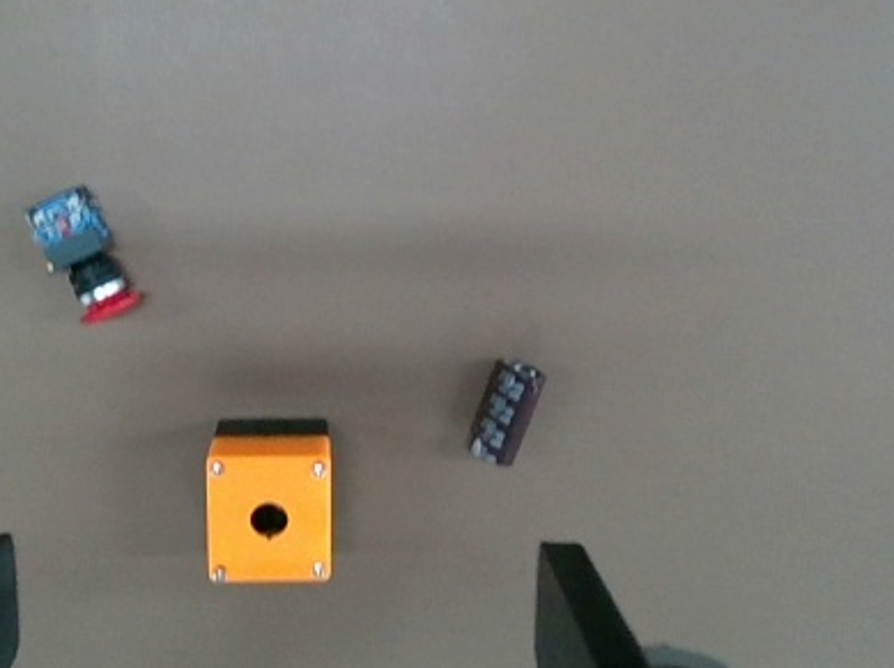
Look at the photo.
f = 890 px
Input: Quick one: is the small dark component seen at x=513, y=386 leftward of the tool tip?
Options: No | Yes
Output: No
Input: The small dark component seen at x=513, y=386: still ahead of the fingertips after they advance 700 mm in the direction they face?
Options: Yes | No
Output: No
